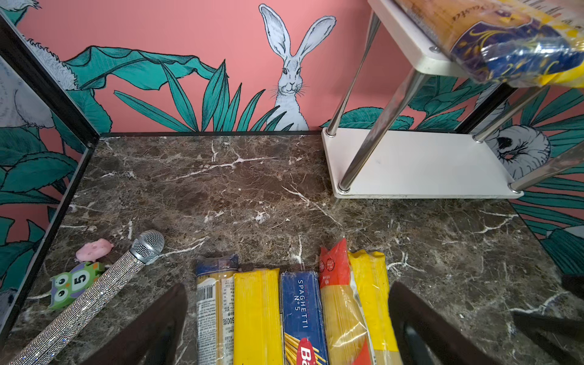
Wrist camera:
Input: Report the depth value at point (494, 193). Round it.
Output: 0.51 m
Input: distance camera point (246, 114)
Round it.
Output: 0.59 m
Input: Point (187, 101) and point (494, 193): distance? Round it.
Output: 0.80 m
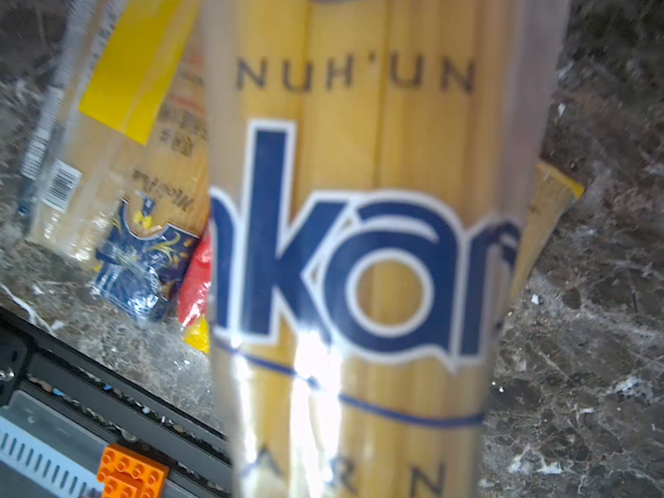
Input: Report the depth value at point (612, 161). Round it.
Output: 0.32 m
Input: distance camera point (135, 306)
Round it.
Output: 0.34 m
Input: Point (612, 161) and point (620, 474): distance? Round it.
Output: 0.25 m
